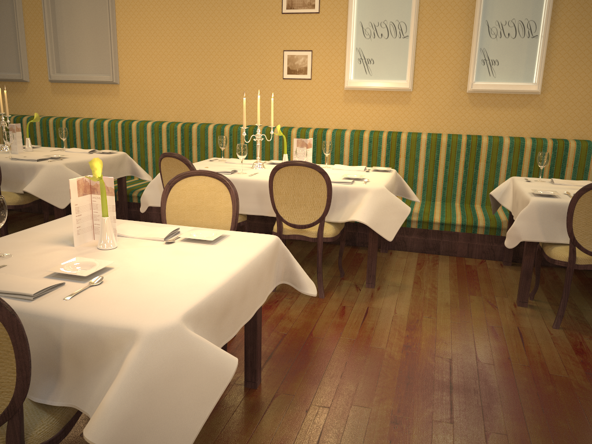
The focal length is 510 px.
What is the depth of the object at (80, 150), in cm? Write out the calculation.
Endpoints: (62, 149), (97, 151)
Actual size: about 34.5 cm
Size in pixels = sqrt((97 - 62)^2 + (151 - 149)^2) = 35 px
Distance = focal length * actual size / size in pixels = 510 * 34.5 / 35 = 502.7 cm
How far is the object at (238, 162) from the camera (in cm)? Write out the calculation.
Endpoints: (223, 158), (255, 161)
Actual size: about 29.5 cm
Size in pixels = sqrt((255 - 223)^2 + (161 - 158)^2) = 32 px
Distance = focal length * actual size / size in pixels = 510 * 29.5 / 32 = 470.2 cm
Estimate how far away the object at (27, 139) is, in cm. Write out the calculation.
Endpoints: (36, 112), (26, 150)
Actual size: about 39.0 cm
Size in pixels = sqrt((36 - 26)^2 + (150 - 112)^2) = 39 px
Distance = focal length * actual size / size in pixels = 510 * 39.0 / 39 = 510.0 cm
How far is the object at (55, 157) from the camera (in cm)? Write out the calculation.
Endpoints: (43, 156), (67, 157)
Actual size: about 21.2 cm
Size in pixels = sqrt((67 - 43)^2 + (157 - 156)^2) = 24 px
Distance = focal length * actual size / size in pixels = 510 * 21.2 / 24 = 450.5 cm
